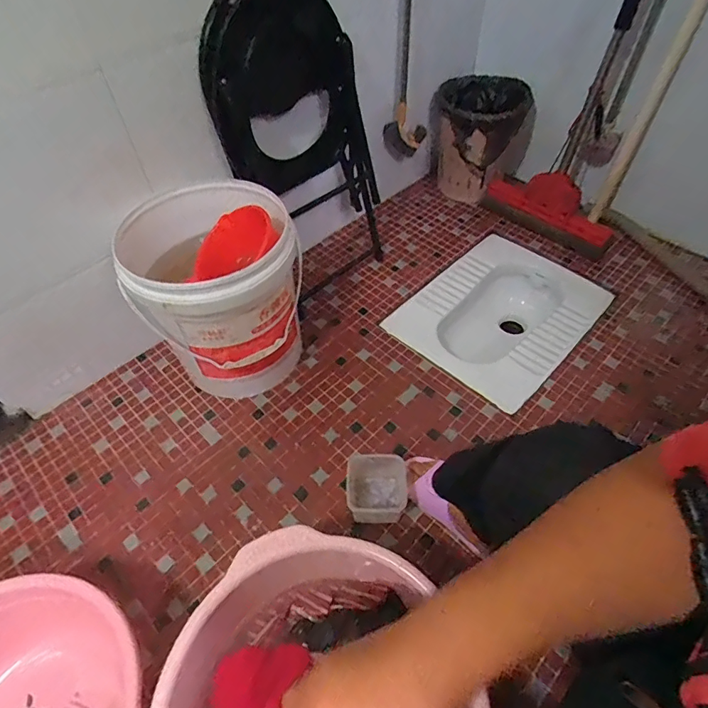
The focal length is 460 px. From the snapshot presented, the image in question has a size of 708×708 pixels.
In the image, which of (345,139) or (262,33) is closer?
(262,33)

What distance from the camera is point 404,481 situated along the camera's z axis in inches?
32.51

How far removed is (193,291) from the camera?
728 millimetres

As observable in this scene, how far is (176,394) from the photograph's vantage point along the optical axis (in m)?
1.007

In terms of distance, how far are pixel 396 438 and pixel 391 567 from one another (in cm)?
36.0

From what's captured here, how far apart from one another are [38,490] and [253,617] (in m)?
0.533

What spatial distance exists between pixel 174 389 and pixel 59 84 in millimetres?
588

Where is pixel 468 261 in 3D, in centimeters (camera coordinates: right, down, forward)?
(30.5, -24.6, 121.7)

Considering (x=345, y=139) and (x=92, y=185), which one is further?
(x=345, y=139)

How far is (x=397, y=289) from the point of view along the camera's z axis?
119.1cm

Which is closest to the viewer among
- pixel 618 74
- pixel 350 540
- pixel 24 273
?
pixel 350 540

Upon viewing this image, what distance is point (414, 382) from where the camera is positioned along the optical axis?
101.3 cm

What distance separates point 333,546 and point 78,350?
0.731 metres

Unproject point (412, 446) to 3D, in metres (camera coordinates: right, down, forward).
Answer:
(0.118, 0.185, 0.918)

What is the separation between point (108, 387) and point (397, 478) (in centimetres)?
67.1

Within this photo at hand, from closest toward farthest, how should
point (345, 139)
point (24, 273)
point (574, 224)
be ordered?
point (24, 273) → point (345, 139) → point (574, 224)

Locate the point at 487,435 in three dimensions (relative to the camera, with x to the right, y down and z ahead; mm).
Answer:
(267, 163, 914)

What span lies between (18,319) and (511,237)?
1.200 metres

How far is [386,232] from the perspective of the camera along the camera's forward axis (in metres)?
1.304

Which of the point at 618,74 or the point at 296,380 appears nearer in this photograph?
the point at 618,74

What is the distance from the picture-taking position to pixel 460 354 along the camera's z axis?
1.305 meters

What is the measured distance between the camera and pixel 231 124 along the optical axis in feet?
2.856

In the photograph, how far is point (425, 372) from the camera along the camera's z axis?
1.033m
